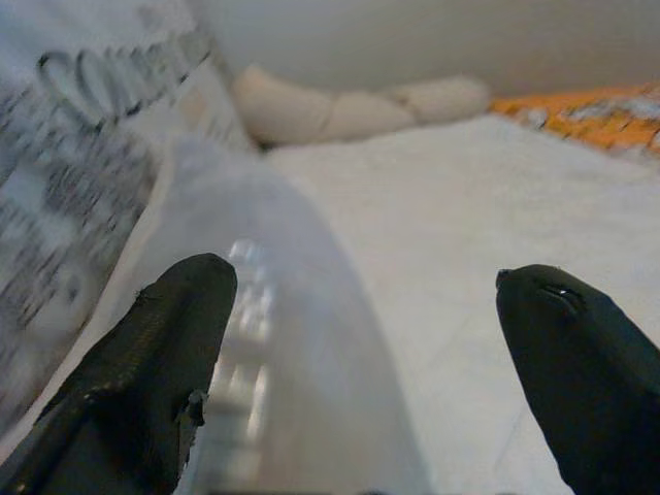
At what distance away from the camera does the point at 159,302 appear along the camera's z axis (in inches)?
2.93

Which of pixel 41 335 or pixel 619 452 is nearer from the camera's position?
pixel 619 452

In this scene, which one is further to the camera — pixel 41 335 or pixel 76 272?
pixel 76 272

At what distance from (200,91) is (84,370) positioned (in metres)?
0.72

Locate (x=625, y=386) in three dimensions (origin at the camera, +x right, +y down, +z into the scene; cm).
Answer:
(4.3, 2.0, 6.3)

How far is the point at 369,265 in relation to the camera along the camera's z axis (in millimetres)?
596

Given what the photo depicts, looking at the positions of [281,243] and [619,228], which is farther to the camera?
[619,228]

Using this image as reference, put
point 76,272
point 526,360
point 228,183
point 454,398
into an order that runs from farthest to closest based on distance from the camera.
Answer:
point 454,398, point 228,183, point 76,272, point 526,360

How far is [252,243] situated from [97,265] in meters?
0.11

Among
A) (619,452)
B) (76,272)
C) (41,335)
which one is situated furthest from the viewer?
(76,272)

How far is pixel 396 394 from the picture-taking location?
0.39 m

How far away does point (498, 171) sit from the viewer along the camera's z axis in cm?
84.4

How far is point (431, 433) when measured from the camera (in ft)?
1.16

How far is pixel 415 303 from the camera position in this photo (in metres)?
0.51

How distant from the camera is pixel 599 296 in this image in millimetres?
78

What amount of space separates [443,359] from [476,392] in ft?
0.16

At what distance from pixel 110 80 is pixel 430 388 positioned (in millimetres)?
405

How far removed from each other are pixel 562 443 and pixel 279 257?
0.18 meters

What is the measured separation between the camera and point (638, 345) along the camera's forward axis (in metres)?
0.07

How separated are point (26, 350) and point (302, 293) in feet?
0.43

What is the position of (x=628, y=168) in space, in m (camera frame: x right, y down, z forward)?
(0.559, -0.155, 0.796)

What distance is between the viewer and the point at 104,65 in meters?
0.38

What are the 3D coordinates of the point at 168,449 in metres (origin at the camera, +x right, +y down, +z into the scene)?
(-0.027, 0.032, 0.068)
